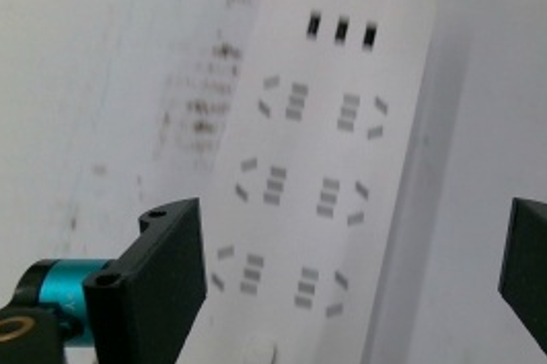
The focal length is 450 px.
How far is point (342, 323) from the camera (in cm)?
19.7
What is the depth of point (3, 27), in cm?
25.7
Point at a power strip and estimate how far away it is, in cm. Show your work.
Location: (301, 200)
Opposite edges: (214, 182), (389, 220)
Span in pixels = sqrt((389 - 214)^2 + (220 - 182)^2) = 179 px
True span ≈ 8.3 cm
Distance from the camera = focal length * true span / span in pixels = 450 * 8.3 / 179 = 20.9 cm
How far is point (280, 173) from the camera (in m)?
0.21
